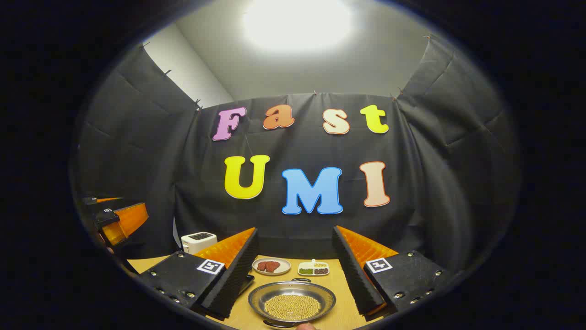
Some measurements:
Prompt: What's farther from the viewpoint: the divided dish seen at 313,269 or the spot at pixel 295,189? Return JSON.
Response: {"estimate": "spot at pixel 295,189"}

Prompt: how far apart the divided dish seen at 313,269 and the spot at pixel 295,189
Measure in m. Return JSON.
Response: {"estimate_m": 0.532}

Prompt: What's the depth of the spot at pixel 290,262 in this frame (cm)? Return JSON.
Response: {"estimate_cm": 69.6}

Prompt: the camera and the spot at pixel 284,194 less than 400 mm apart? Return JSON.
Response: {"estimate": false}

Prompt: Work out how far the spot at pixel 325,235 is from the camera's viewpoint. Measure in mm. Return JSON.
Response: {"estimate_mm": 757}

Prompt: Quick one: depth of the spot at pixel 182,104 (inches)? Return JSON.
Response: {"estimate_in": 41.0}

